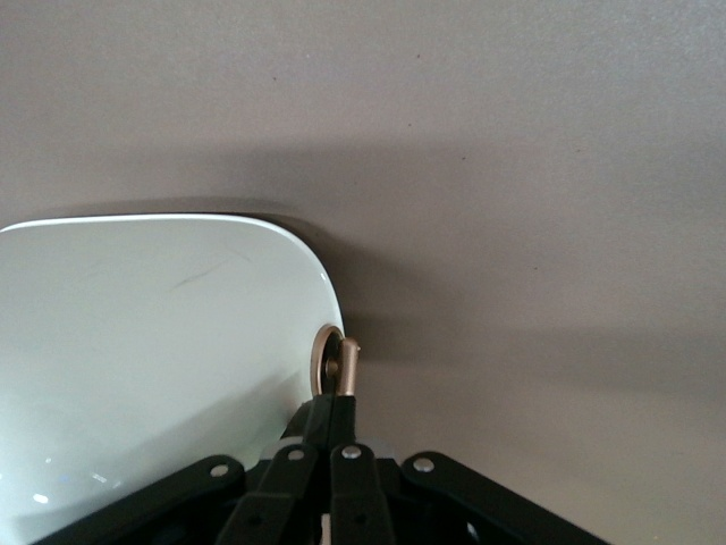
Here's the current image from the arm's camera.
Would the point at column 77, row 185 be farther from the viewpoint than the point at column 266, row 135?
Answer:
yes
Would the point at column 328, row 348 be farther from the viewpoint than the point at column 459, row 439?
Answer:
no
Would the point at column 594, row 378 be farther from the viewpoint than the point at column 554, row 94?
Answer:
yes
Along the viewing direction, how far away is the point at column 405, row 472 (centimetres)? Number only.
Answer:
10.4
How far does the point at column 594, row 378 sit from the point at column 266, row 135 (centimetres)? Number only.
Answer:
20.8
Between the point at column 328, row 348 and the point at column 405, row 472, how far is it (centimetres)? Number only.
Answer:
10.4
